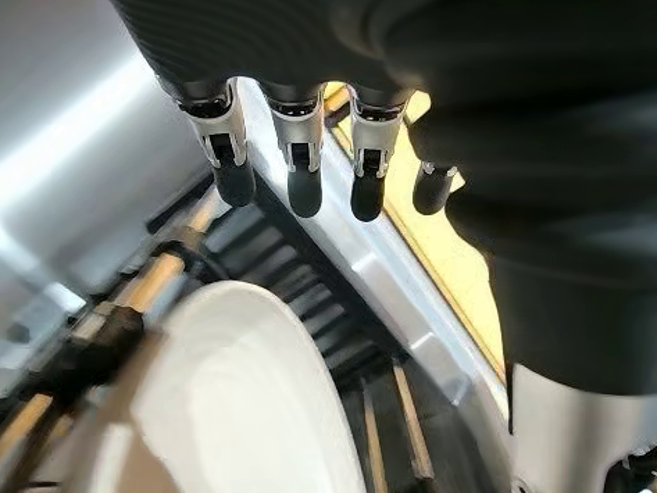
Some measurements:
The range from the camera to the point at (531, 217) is 6.3 cm.
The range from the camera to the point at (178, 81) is 10.3 cm.
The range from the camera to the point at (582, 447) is 7.4 cm.
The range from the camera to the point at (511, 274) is 6.9 cm.
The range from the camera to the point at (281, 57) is 8.7 cm.
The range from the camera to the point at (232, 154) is 16.6 cm.
